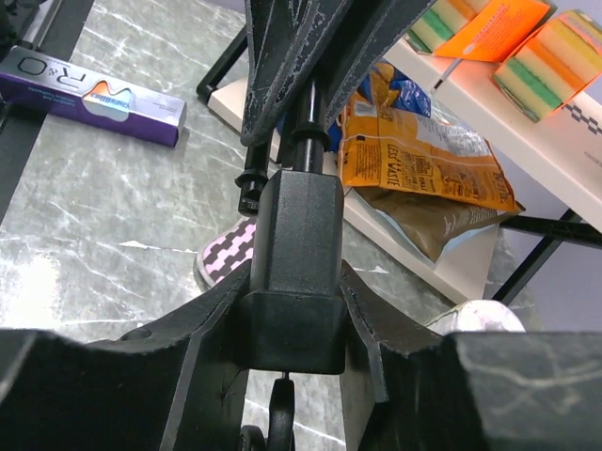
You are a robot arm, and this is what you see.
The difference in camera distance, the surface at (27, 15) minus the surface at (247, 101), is 345mm.
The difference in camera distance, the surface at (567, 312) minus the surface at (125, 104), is 132mm.
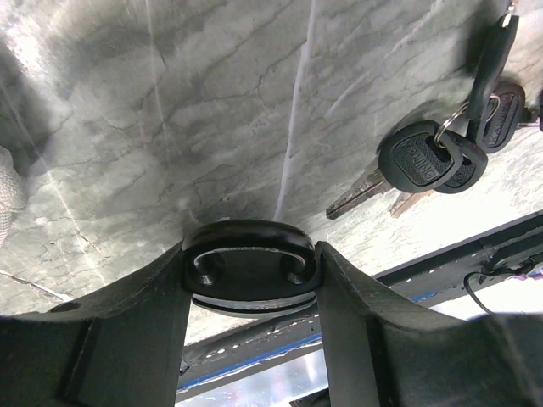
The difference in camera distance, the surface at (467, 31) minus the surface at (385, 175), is -33mm.
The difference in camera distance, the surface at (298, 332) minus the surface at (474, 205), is 104mm.
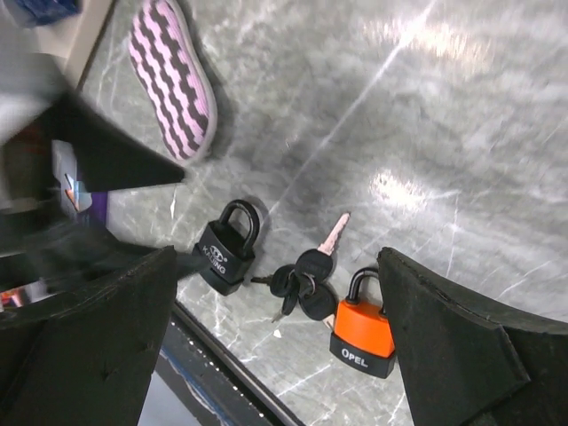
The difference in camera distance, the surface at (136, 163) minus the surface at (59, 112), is 52mm.
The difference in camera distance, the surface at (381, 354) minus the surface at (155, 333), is 110mm.
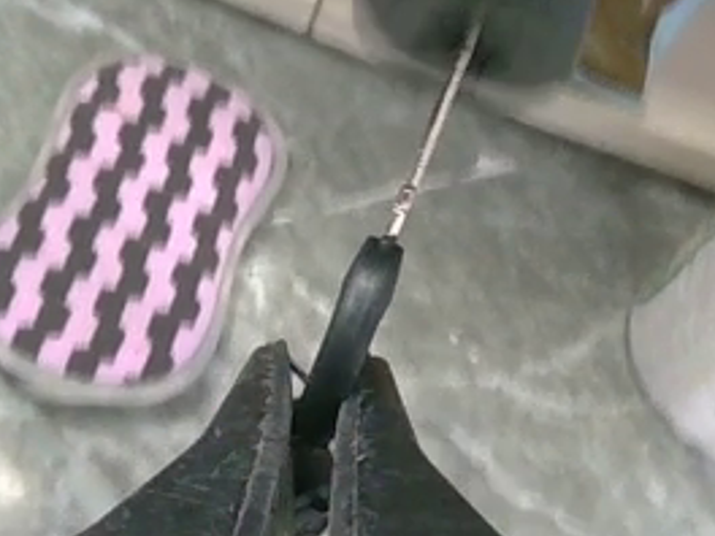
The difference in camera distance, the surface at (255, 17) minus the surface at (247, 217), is 66mm.
